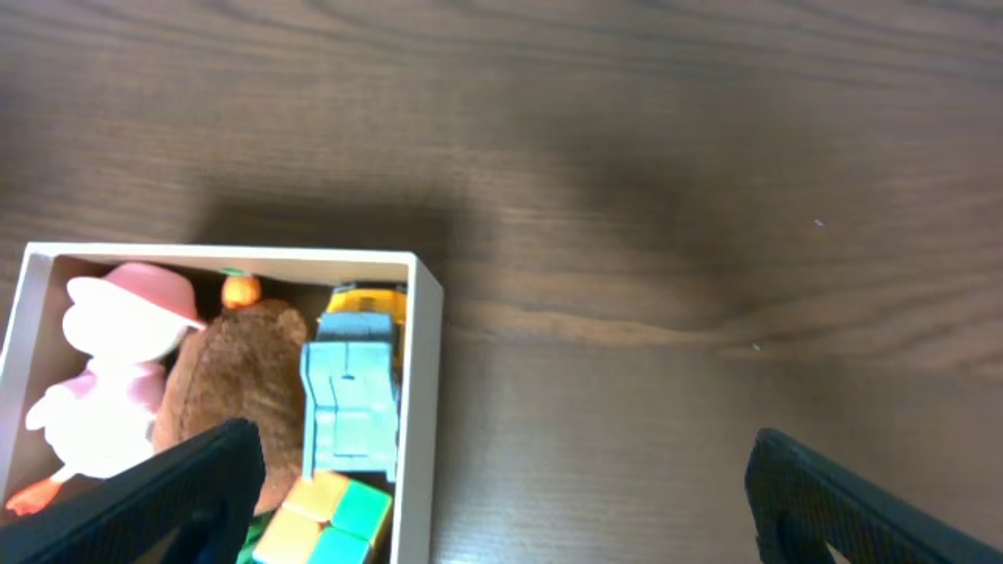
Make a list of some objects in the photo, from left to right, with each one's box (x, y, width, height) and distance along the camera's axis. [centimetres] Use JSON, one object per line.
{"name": "white box", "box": [0, 243, 444, 321], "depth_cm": 23.6}
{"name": "white pink plush toy", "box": [6, 263, 199, 252], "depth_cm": 23.4}
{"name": "brown plush toy", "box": [152, 299, 155, 215], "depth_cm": 24.8}
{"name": "yellow toy", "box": [254, 472, 138, 92], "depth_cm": 25.2}
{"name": "light blue toy", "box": [301, 312, 99, 171], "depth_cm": 24.5}

